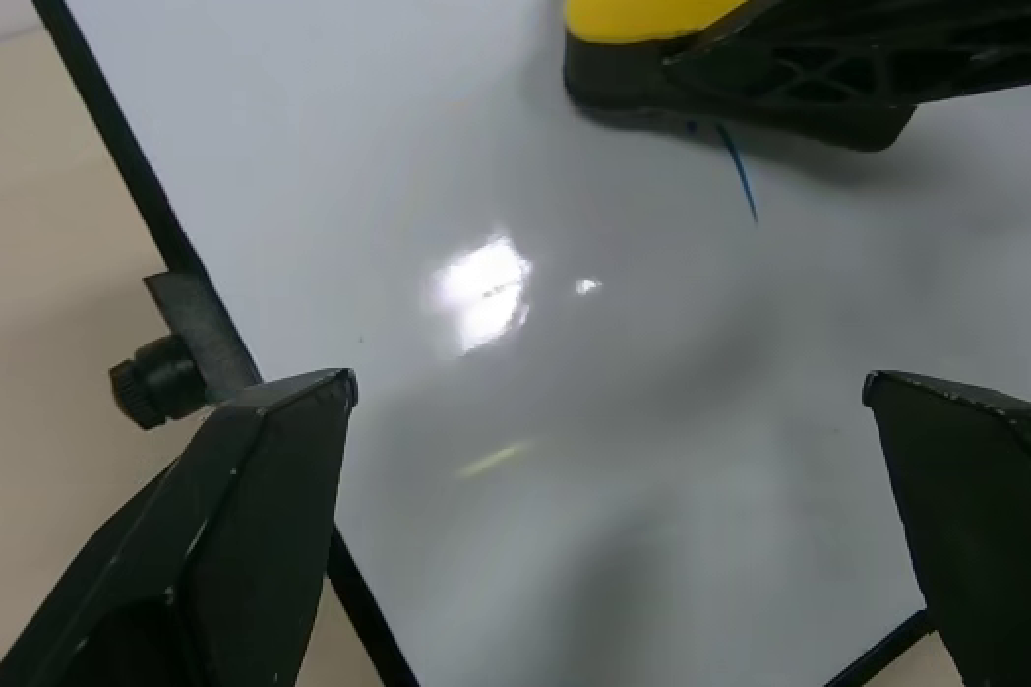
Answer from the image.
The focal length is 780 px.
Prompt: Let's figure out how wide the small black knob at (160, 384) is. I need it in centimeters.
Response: 1.4cm

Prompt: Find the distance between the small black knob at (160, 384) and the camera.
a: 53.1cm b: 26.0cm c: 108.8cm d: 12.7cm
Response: d

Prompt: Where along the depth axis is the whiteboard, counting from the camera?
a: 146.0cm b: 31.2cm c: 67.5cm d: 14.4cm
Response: d

